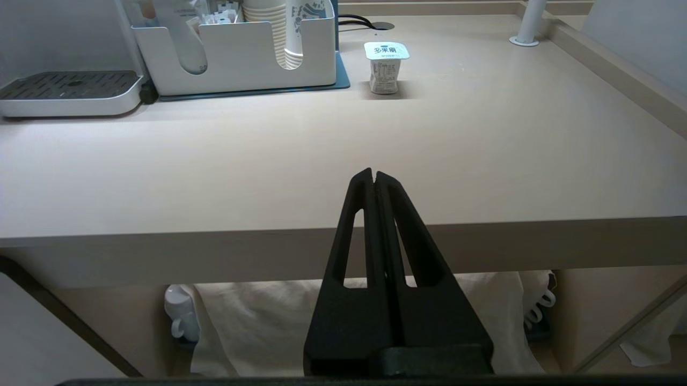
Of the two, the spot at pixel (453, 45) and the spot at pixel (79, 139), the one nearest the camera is the spot at pixel (79, 139).
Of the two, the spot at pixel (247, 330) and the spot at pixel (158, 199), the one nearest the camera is the spot at pixel (158, 199).
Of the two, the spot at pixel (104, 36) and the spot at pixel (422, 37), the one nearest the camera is the spot at pixel (104, 36).
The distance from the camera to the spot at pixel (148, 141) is 0.45 metres.
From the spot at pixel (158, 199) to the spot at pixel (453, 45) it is 0.61 metres.
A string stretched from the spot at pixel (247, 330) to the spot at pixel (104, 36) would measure 0.55 metres.
